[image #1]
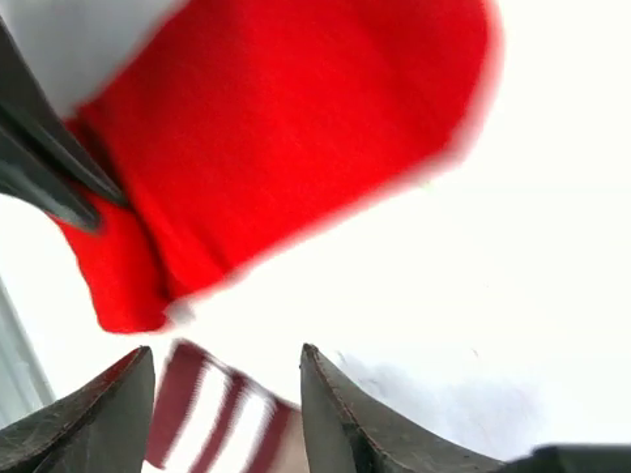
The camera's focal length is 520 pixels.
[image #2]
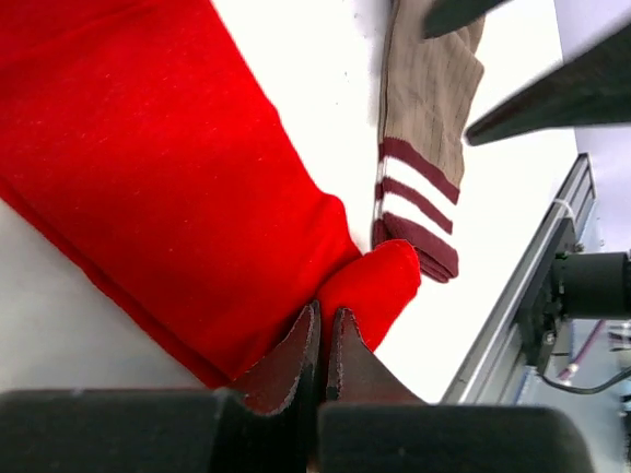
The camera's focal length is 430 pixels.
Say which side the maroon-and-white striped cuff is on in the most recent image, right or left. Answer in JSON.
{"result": "right"}
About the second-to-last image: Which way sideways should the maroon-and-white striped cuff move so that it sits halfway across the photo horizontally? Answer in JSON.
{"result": "right"}
